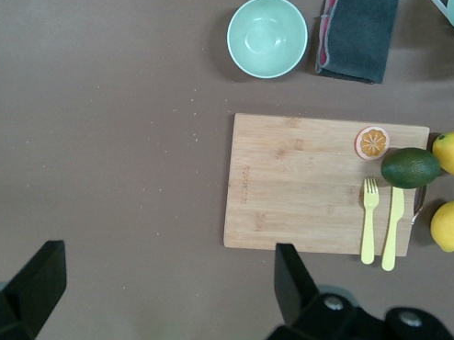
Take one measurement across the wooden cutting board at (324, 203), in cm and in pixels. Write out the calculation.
True size: about 23.5 cm
Edge pixels: (322, 252), (330, 121)
Size in pixels = sqrt((330 - 322)^2 + (252 - 121)^2) = 131 px
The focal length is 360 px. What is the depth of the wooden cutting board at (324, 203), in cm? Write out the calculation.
Distance from the camera = focal length * true size / size in pixels = 360 * 23.5 / 131 = 64.6 cm
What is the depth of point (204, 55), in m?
0.582
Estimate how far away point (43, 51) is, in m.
0.579
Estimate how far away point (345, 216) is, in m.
0.615
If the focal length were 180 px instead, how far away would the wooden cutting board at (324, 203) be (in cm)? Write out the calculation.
Distance from the camera = focal length * true size / size in pixels = 180 * 23.5 / 131 = 32.3 cm
